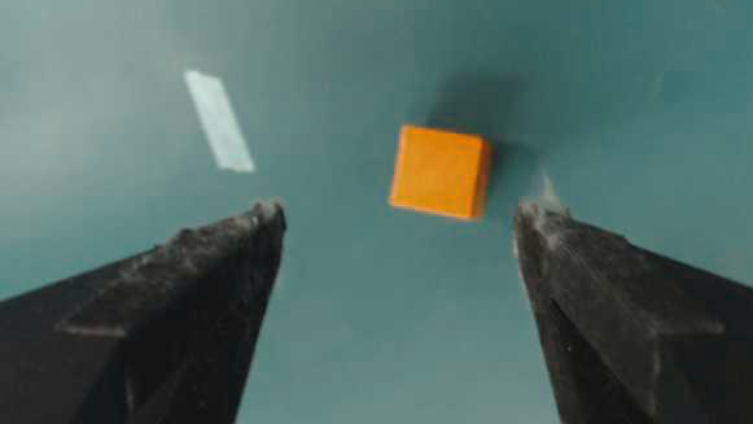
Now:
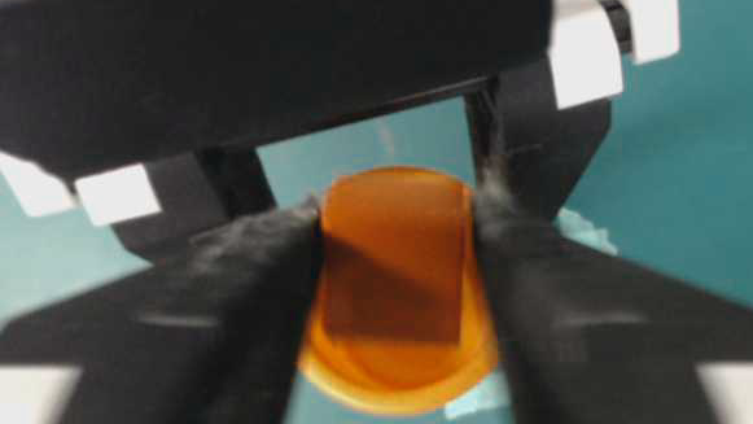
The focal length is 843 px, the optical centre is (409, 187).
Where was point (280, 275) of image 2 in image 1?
on the gripper
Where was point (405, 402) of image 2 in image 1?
out of view
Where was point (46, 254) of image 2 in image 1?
out of view
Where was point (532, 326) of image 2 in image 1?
on the gripper
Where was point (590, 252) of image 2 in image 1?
on the gripper
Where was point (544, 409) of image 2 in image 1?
on the gripper
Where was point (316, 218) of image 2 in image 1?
on the gripper
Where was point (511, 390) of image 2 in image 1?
on the gripper
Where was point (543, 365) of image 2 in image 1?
on the gripper
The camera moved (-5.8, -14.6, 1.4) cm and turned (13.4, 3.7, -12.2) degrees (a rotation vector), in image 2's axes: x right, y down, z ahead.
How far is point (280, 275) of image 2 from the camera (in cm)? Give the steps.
Same point in image 1: it moves with the camera, so can't triangulate
Estimated depth ≈ 12.4 cm
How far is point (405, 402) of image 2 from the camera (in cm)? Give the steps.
Same point in image 1: out of view, so can't triangulate
Estimated depth ≈ 15.6 cm
